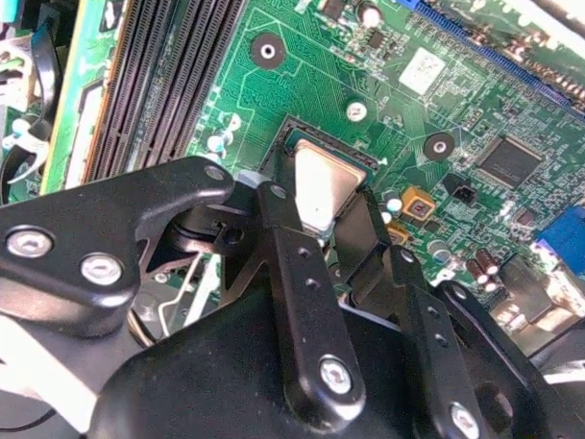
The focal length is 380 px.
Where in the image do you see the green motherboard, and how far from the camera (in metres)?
[304, 73], 0.134 metres

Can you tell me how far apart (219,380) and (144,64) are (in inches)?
4.36

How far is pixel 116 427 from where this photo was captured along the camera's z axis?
0.05m

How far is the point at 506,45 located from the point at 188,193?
3.23 inches

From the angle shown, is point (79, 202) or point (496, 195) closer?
point (79, 202)

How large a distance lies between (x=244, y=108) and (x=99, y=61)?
50 millimetres

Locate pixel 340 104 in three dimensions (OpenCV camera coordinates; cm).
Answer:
(1.8, -4.3, 14.0)

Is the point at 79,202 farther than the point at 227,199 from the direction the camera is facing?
No

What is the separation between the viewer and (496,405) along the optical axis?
0.09m

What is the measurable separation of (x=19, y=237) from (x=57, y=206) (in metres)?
0.01

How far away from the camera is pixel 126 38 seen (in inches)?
4.84

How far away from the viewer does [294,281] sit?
0.262 feet

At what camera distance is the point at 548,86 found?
0.12 metres

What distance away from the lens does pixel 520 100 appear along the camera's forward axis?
0.450 ft

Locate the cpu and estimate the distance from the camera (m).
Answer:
(324,183), 0.151 m

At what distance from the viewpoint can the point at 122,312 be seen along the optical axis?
0.07 meters

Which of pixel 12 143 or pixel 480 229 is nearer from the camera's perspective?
pixel 12 143

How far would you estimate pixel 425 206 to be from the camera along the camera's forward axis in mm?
155

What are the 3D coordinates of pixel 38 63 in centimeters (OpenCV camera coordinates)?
(-6.9, -4.2, 10.1)
